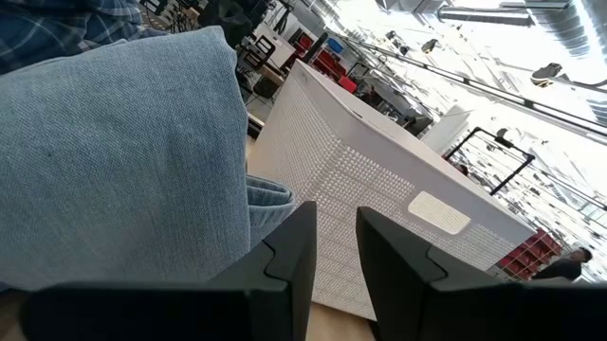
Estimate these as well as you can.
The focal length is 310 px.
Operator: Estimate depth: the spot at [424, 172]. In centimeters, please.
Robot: The camera depth at the spot at [424, 172] is 29 cm.
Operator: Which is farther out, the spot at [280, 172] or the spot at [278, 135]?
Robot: Comparing how far the spot at [280, 172] and the spot at [278, 135] are from the camera, the farther is the spot at [278, 135].
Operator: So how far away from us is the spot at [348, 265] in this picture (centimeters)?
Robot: The distance between the camera and the spot at [348, 265] comes out to 35 cm.
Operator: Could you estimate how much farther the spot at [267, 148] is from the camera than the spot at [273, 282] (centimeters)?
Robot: Relative to the camera, the spot at [267, 148] is deeper than the spot at [273, 282] by 42 cm.
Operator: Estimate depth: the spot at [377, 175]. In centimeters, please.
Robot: Relative to the camera, the spot at [377, 175] sits at a depth of 29 cm.
